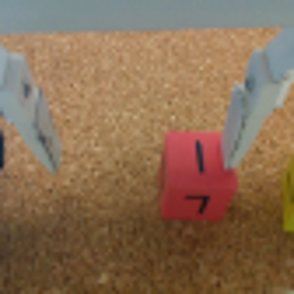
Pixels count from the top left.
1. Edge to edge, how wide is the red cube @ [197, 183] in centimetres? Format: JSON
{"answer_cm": 3.5}
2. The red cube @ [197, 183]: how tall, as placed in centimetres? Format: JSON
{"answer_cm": 4.2}
